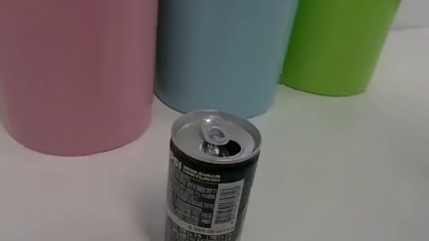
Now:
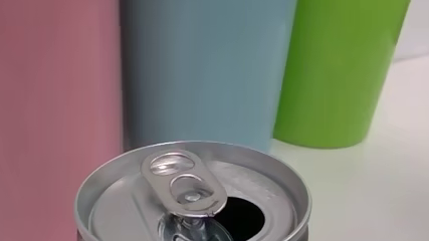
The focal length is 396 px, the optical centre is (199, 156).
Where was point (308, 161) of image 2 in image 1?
[310, 105]
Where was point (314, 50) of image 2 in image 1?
[324, 6]
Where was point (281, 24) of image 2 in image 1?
out of view
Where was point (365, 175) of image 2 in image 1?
[357, 121]
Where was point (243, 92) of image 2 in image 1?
[256, 35]
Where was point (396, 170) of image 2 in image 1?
[385, 119]
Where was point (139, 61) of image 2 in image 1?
[171, 2]
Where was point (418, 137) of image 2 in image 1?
[413, 95]
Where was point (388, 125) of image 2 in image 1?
[388, 83]
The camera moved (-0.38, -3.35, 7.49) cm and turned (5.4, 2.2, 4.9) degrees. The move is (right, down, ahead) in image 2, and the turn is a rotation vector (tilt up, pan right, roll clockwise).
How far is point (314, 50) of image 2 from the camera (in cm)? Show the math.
Match in image 1: (324, 6)
Lens distortion: small
With the camera's turn undone = (324, 6) rotated by (-5.4, -2.2, -4.9) degrees = (293, 40)
Shift in x = 293 - 314 = -21 px
Pixels from centre = 293 - 199 = 94 px
Depth = (focal length * move right - pixels from centre * move ahead) / shift = (396 * (-0.38) - 94 * 7.49) / (-21) = (-150.48 - 704.06) / (-21) = -854.54 / (-21) = 40.7 cm
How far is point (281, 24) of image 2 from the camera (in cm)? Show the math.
Match in image 1: out of view, so can't triangulate
Estimated depth ~ 31.4 cm
